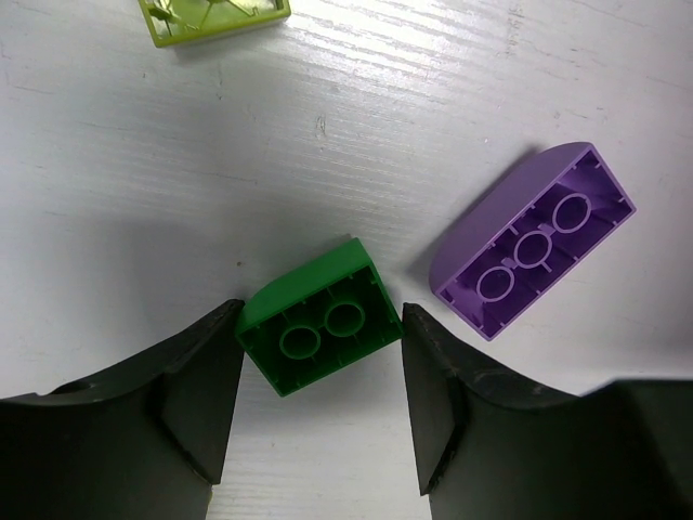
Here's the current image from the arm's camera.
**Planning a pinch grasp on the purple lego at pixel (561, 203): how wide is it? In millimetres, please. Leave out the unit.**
36

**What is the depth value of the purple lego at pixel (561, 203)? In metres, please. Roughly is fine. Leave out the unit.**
0.13

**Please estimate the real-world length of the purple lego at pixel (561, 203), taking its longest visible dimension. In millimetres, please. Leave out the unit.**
63

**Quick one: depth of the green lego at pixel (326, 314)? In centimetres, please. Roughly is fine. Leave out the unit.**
13

